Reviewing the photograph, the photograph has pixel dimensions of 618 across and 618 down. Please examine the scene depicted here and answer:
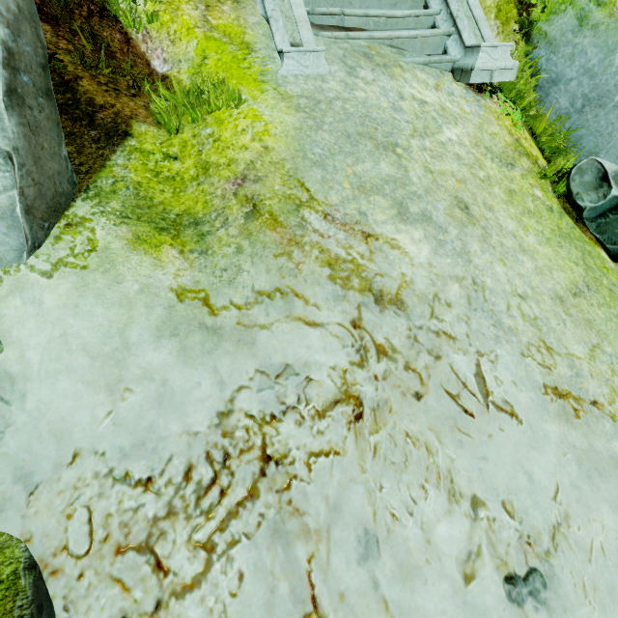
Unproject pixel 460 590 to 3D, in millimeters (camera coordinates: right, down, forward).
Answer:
(922, 1718, 1886)

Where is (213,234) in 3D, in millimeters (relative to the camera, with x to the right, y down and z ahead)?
(-745, -587, 2422)

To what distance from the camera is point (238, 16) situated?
12.0 feet

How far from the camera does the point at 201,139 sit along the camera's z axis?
107 inches

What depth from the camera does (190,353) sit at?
2107 mm

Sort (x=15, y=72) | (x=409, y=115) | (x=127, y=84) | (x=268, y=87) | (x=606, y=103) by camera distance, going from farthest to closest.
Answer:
(x=606, y=103)
(x=409, y=115)
(x=268, y=87)
(x=127, y=84)
(x=15, y=72)

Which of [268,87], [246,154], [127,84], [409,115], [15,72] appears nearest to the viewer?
[15,72]

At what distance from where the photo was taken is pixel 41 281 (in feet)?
6.61

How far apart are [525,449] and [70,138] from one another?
4186 millimetres

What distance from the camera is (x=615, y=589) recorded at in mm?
1993

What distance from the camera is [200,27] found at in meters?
3.50

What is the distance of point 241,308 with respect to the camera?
227cm

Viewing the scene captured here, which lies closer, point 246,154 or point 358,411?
point 358,411

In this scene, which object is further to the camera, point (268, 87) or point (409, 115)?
point (409, 115)

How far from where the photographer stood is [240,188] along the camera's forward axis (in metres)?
2.57

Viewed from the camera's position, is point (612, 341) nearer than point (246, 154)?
No

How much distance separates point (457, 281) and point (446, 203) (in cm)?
89

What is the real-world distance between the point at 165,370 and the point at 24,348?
83 centimetres

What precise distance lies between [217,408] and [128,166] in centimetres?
207

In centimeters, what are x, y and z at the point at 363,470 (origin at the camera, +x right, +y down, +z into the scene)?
(36, 107, 204)

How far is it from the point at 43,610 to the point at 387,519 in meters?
1.88

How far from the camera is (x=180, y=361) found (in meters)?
2.07

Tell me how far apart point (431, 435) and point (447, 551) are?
686 mm
